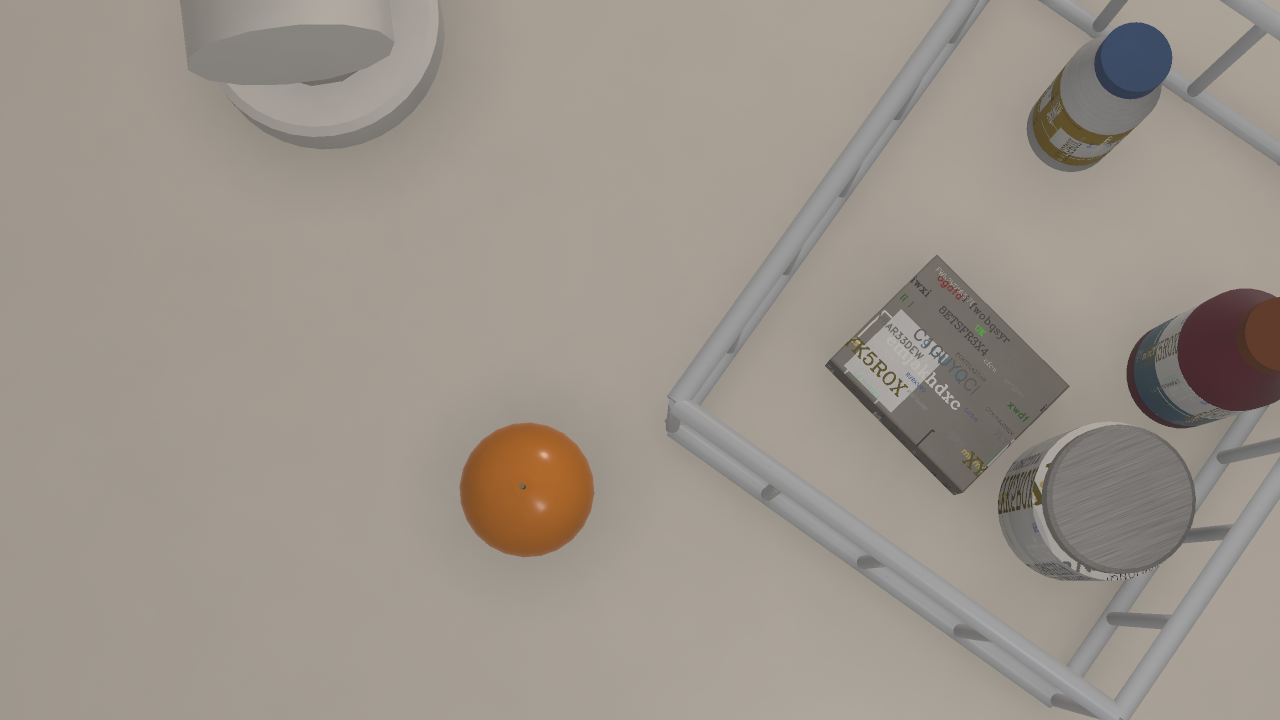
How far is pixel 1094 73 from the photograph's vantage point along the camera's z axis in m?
0.863

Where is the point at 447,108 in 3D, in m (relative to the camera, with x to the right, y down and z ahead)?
(-0.094, -0.123, 0.982)

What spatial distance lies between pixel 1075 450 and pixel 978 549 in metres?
0.121

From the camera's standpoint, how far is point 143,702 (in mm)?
950

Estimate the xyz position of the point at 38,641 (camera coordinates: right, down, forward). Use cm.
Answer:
(-28.5, 13.3, 95.4)

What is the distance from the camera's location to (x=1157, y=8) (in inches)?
38.82

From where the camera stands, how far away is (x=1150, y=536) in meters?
0.846

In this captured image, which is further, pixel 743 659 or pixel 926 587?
pixel 743 659

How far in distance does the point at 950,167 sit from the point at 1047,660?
0.269m

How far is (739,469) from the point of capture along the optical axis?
3.119 ft

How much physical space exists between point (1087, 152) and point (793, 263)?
146 mm

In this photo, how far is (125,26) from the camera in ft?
3.239

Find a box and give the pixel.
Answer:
[946,376]

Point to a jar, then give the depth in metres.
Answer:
(1097, 503), 0.847 metres

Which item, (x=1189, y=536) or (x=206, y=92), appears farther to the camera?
(x=206, y=92)

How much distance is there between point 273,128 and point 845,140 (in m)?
0.275

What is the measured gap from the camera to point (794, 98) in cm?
98.2

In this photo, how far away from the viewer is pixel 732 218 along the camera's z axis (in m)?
0.975

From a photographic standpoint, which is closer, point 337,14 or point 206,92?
point 337,14
